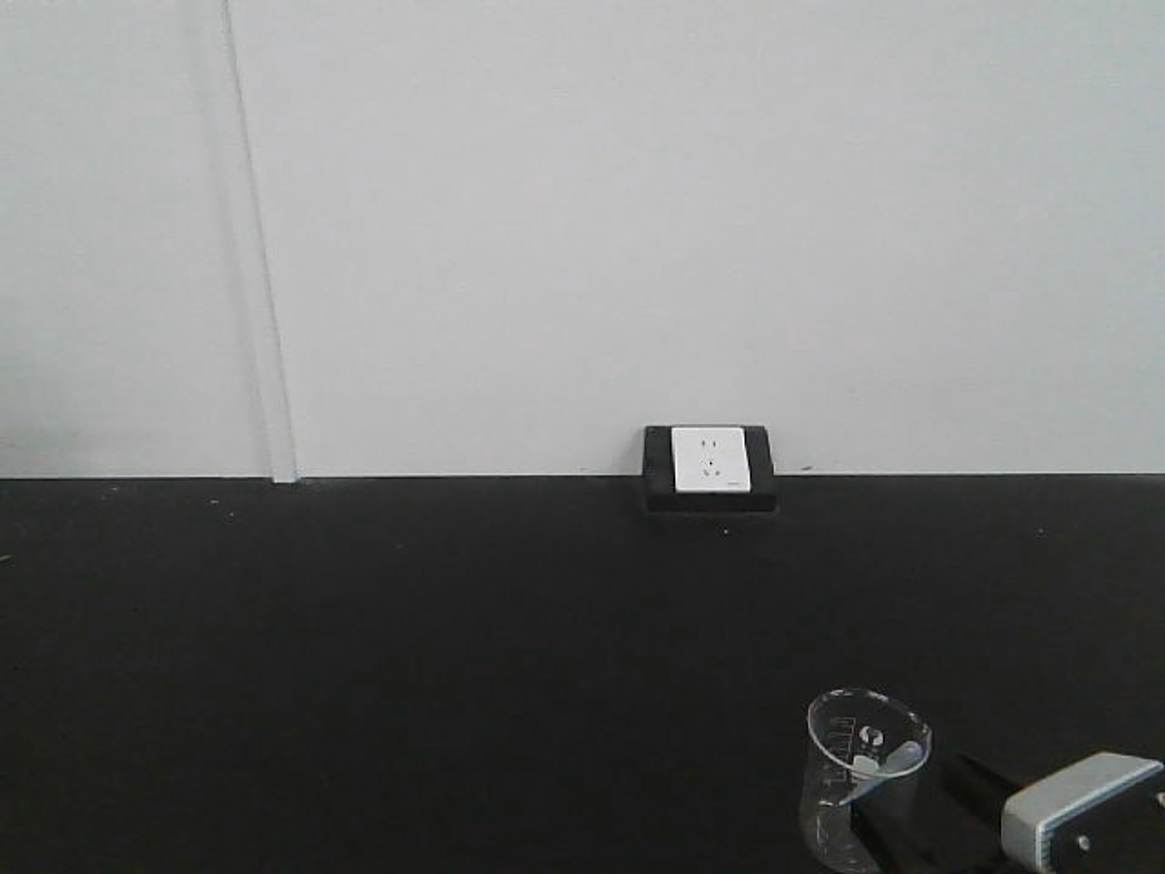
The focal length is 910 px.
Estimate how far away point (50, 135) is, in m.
0.924
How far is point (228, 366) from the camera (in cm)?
105.0
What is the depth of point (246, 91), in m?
0.918
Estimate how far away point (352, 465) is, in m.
1.093
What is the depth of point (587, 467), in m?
1.101
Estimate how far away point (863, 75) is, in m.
0.924
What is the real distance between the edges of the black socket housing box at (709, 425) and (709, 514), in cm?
10.8
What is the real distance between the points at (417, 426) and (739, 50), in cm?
54.6
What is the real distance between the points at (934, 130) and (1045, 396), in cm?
35.2
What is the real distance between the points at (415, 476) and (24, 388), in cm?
46.9
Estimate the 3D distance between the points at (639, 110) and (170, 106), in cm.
48.8
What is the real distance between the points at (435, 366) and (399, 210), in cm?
18.3
